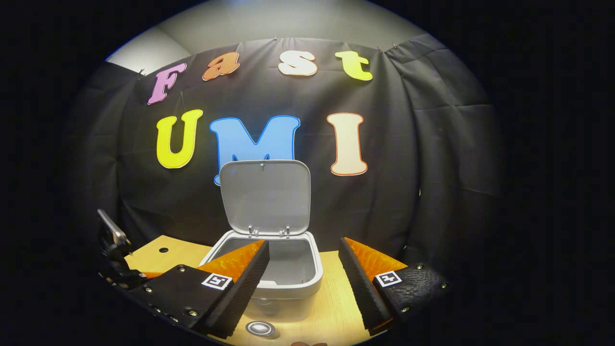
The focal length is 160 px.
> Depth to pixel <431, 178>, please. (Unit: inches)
20.3 in
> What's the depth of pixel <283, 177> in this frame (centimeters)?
31.1 cm
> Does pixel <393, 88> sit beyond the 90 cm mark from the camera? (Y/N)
N
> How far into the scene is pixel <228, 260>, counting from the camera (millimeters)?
94 mm
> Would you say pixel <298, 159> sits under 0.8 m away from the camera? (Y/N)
Y
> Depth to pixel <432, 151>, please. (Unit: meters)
0.503 m
